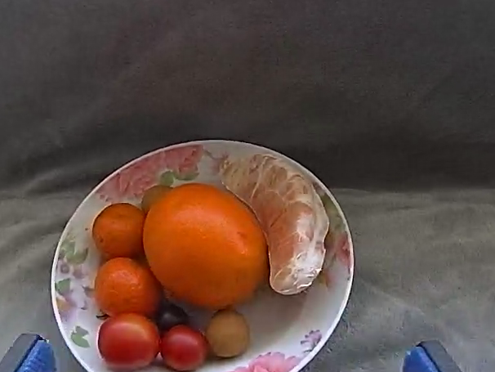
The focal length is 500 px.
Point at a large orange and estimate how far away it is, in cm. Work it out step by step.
Location: (206, 248)
Edges: (184, 185), (225, 306)
Span in pixels = √((225 − 184)² + (306 − 185)²) = 128 px
Actual span ≈ 7.0 cm
Distance = focal length × actual span ÷ span in pixels = 500 × 7.0 ÷ 128 = 27.3 cm
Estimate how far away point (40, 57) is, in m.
0.300
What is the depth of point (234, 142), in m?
0.336
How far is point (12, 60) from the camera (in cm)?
30.4
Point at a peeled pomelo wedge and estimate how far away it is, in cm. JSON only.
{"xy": [287, 207], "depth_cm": 27.9}
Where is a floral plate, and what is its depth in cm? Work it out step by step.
Location: (287, 329)
Edges: (67, 343), (339, 207)
Span in pixels = √((339 − 67)² + (343 − 207)²) = 304 px
Actual span ≈ 17.8 cm
Distance = focal length × actual span ÷ span in pixels = 500 × 17.8 ÷ 304 = 29.3 cm
